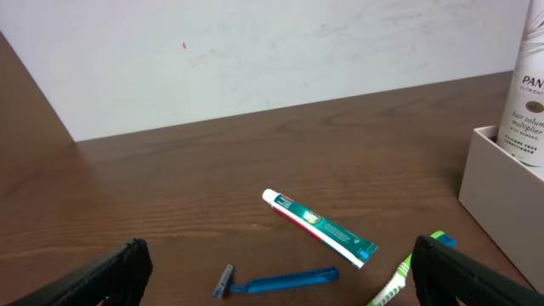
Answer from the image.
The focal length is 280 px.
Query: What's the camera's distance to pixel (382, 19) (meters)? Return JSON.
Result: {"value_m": 0.52}
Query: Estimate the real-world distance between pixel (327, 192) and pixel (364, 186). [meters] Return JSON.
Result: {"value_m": 0.05}
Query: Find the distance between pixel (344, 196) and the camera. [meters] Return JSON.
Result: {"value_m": 0.35}
